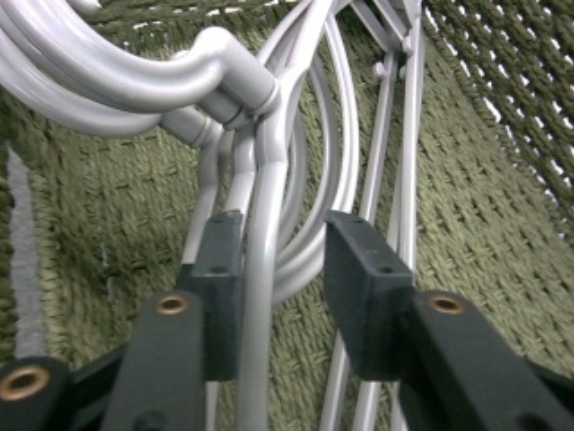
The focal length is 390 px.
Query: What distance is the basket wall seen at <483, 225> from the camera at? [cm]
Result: 22.7 centimeters.
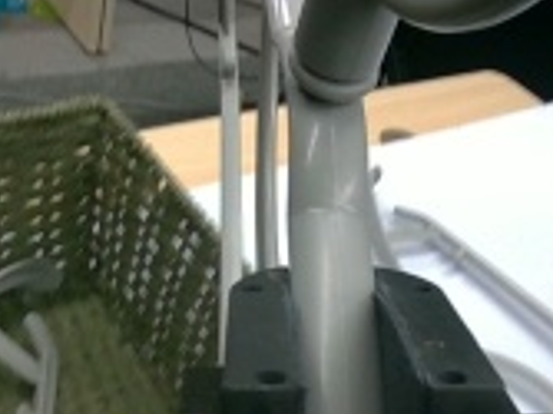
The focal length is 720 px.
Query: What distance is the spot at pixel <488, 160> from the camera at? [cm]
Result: 65.3 centimeters.
